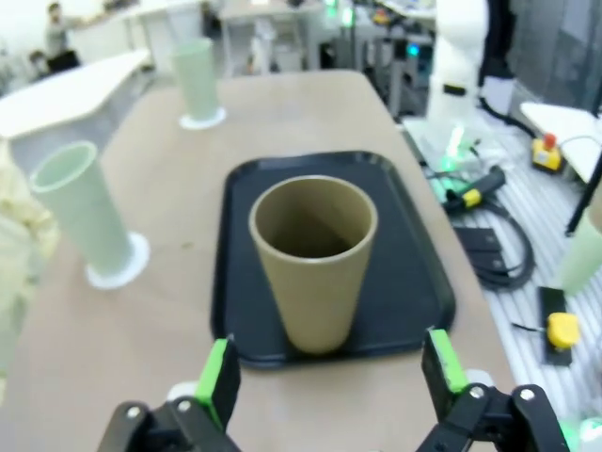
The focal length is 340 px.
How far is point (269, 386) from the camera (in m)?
0.305
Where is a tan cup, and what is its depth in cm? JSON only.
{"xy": [312, 223], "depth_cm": 28.4}
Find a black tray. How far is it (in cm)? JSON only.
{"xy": [406, 298], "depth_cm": 36.2}
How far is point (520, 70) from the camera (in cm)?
316.5
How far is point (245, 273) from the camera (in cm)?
39.7
